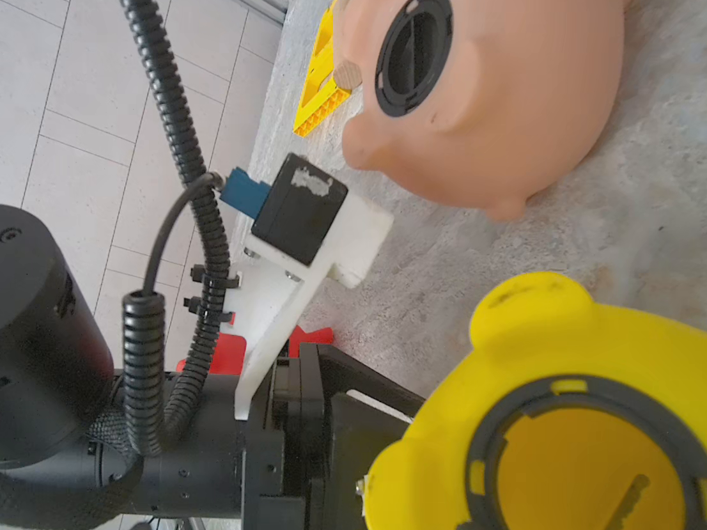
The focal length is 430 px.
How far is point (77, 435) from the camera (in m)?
0.149
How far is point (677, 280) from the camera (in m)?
0.160
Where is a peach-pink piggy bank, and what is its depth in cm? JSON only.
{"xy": [485, 39], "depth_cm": 14.7}
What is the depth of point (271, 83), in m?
0.698
